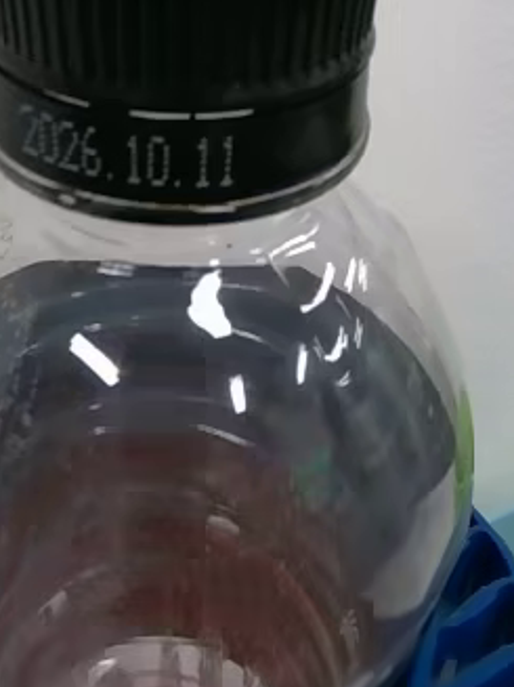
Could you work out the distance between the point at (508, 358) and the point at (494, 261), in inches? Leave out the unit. 1.8
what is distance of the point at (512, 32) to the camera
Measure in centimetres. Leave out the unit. 26.4
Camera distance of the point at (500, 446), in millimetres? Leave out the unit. 358
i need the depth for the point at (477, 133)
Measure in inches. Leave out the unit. 10.8
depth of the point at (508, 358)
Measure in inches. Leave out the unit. 13.2
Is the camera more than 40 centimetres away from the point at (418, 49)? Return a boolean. false
